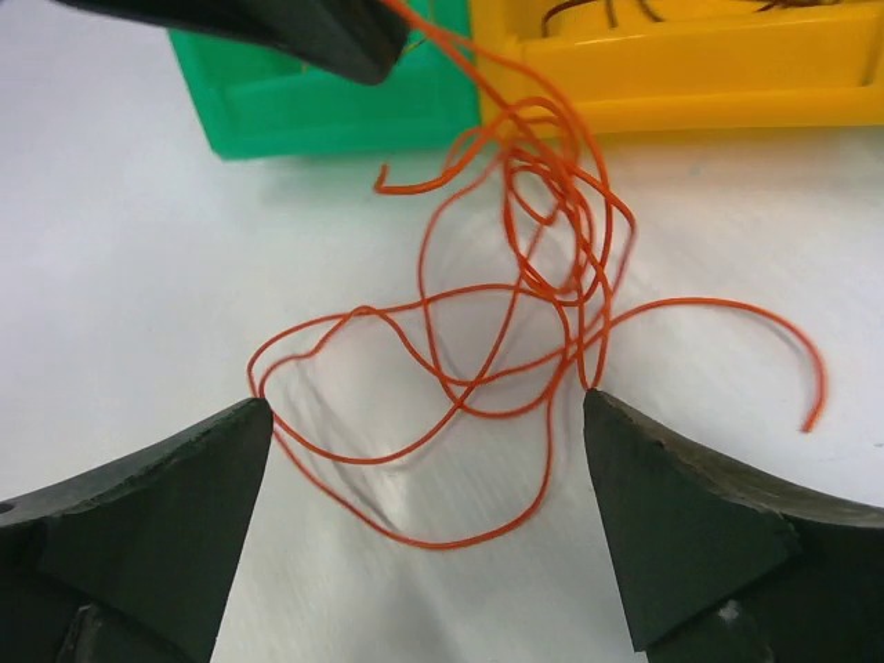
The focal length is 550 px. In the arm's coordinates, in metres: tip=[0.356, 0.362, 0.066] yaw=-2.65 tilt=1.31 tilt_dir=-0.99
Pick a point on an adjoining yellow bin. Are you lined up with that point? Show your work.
Adjoining yellow bin: pixel (723, 62)
Spot straight below the gripper: (465, 435)
Error right in the picture ≈ 0.090 m
Error up in the picture ≈ 0.081 m
Picture right, in the arm's axes = (cos(yaw), sin(yaw)) = (cos(-2.65), sin(-2.65)) = (-0.882, -0.472)
Picture up, in the arm's axes = (-sin(yaw), cos(yaw)) = (0.472, -0.882)
Move = error right × picture right + error up × picture up = 0.090 × (-0.882, -0.472) + 0.081 × (0.472, -0.882) = (-0.041, -0.114) m
Target = tip + move = (0.356, 0.362) + (-0.041, -0.114) = (0.315, 0.248) m
Distance to move = √((-0.041)² + (-0.114)²) = 0.121 m
Lined up (within 0.02 m)? 0.121 ≥ 0.02, so no
